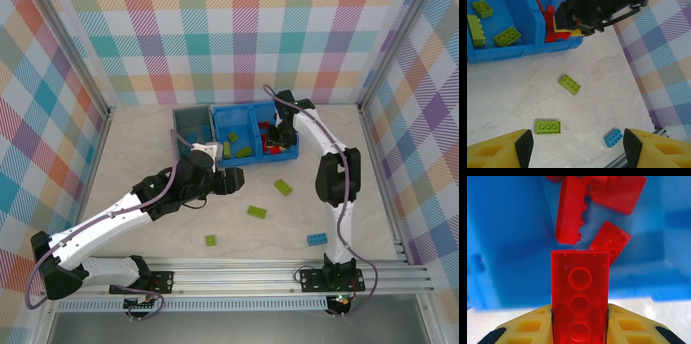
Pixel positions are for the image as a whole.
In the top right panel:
Give the vertical distance between the gripper's pointing direction and the blue brick at column 613, row 137 in the hand-mounted camera view. Answer: The blue brick at column 613, row 137 is 26.7 centimeters down.
Work out how far left or right the blue brick at column 613, row 137 is from the claw. Answer: 11.6 centimeters to the right to line up with the blue brick at column 613, row 137.
How far forward of the tool tip is the blue brick at column 613, row 137, along the tool axis? Answer: Approximately 24.5 centimeters.
